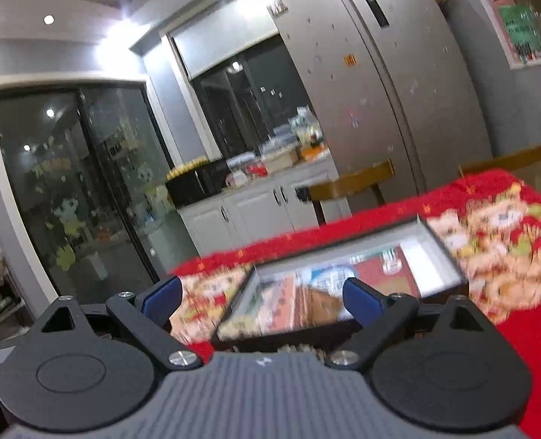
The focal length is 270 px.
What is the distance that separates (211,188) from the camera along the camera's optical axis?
2083 mm

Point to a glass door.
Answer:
(72, 184)

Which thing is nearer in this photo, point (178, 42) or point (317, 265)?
point (317, 265)

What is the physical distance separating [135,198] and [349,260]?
1.974 meters

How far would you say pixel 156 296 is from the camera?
9.8 centimetres

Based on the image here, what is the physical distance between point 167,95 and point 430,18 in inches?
88.84

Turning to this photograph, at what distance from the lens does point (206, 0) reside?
6.024 ft

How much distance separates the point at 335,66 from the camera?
48.15 inches

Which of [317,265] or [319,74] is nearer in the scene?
[317,265]

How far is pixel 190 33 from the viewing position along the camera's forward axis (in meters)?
2.064

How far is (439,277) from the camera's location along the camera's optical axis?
0.992 feet

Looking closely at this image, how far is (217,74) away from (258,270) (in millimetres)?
2231

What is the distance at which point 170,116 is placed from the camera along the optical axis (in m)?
2.371

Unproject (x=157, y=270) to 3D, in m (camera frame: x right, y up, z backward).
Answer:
(-0.877, -0.406, -2.011)

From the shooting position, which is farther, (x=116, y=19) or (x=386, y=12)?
(x=116, y=19)

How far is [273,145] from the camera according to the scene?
1.924 m

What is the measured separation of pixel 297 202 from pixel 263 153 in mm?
449

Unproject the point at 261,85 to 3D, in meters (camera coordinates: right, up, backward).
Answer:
(-0.071, 1.130, -2.142)
